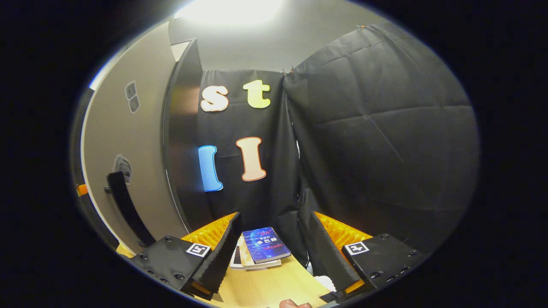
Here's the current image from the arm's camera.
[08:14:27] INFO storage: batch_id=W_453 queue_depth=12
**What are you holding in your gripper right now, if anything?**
Nothing

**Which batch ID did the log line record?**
The log line recorded batch ID W_453.

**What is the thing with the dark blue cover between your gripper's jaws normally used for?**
It looks like a book, which is normally used for reading.

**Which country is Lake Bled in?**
Lake Bled is in Slovenia.

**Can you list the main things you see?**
Colourful letters, black cloth, a blue book, a wooden surface, gripper jaws

**Distance from camera: which is greater, the surface at (251, 167) or the blue book at pixel (265, 244)?**
The surface at (251, 167)

